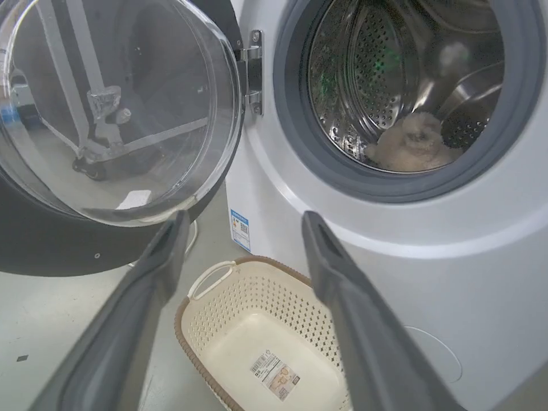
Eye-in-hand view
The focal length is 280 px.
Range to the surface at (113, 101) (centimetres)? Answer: 32.9 cm
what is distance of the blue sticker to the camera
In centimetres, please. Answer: 73.4 cm
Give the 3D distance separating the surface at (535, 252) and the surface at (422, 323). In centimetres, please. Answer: 20.0 cm
